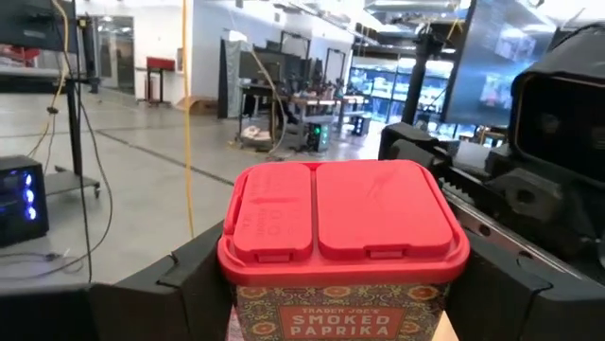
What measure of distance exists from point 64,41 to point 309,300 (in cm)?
257.6

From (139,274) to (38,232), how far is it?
2500 mm

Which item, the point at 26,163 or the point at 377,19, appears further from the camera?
the point at 377,19

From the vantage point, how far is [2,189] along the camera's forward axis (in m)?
1.724

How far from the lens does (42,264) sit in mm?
1665

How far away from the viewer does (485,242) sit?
0.082 meters

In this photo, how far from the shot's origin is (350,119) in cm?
558.6

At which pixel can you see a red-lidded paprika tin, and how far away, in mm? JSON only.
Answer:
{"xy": [339, 223], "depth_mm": 82}

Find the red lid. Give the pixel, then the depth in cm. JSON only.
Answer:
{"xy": [284, 283], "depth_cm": 7.6}

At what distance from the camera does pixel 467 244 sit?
78 millimetres

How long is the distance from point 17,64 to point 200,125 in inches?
142.51

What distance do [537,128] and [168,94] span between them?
6.734 meters

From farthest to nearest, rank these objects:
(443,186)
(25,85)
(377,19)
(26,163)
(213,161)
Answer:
(377,19), (213,161), (25,85), (26,163), (443,186)

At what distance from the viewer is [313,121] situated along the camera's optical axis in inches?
199.06

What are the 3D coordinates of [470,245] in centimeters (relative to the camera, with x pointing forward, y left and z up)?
(8.0, -4.4, -1.9)

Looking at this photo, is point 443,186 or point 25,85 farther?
point 25,85

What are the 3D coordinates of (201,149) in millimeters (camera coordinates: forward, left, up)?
(4334, 1462, 345)

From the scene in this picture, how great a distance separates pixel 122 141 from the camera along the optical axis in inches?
160.79

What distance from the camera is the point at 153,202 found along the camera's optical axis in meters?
2.566
